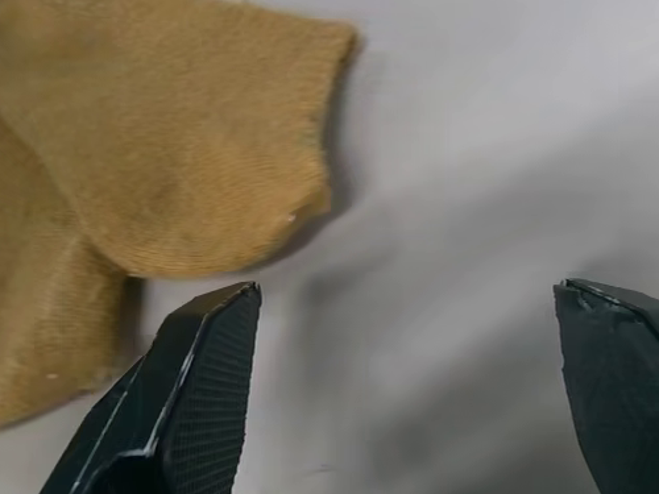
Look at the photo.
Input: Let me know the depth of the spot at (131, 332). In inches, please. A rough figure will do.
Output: 5 inches.
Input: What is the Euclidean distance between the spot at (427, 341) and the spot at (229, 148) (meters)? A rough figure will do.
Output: 0.07 meters.
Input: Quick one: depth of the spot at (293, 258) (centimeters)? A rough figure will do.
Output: 13 centimeters.
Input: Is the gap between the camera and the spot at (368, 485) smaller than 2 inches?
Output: No.
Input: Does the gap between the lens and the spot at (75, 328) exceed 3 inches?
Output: Yes.
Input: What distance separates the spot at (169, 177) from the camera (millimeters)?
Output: 134 millimeters.
